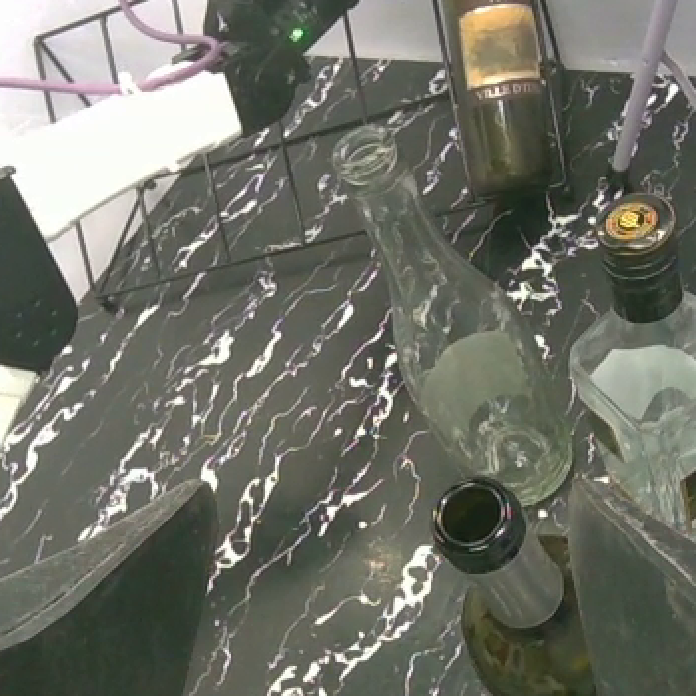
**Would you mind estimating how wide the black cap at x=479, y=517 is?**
Approx. 1.1 inches

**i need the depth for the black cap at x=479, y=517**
Approx. 9.4 inches

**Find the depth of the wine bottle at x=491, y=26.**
Approx. 24.9 inches

